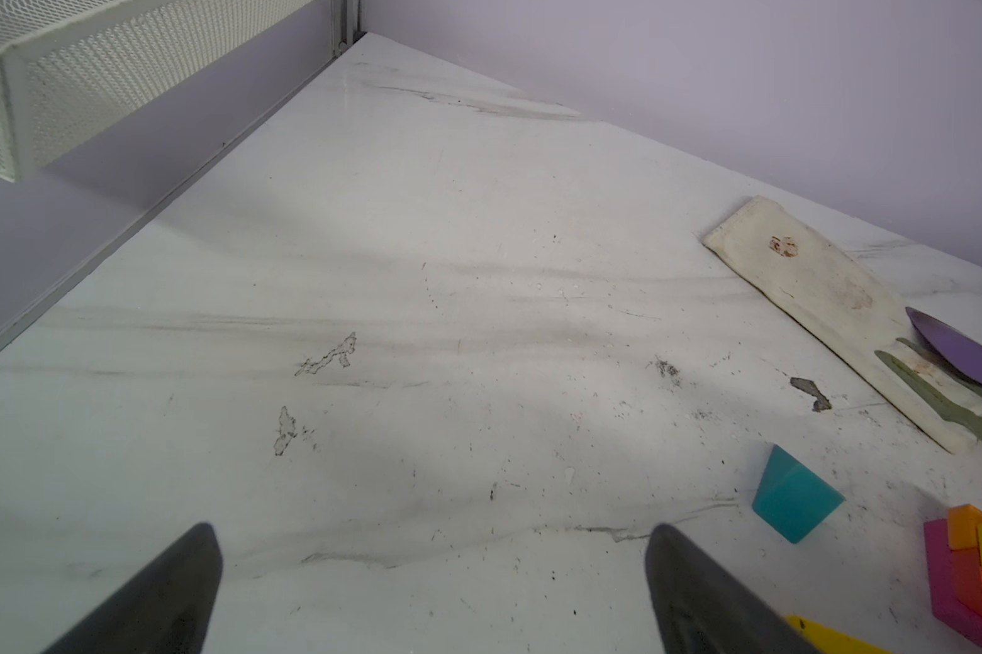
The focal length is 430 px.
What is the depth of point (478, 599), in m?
0.224
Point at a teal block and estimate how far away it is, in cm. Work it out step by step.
Position in the image: (794, 501)
Endpoints: (769, 523), (810, 471)
Size in the image = sqrt((810 - 769)^2 + (523 - 471)^2) = 66 px
Physical size ≈ 4.0 cm
Distance from the camera = focal length * physical size / size in the image = 430 * 4.0 / 66 = 26.1 cm
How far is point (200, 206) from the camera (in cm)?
34.3
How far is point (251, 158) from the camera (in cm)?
38.5
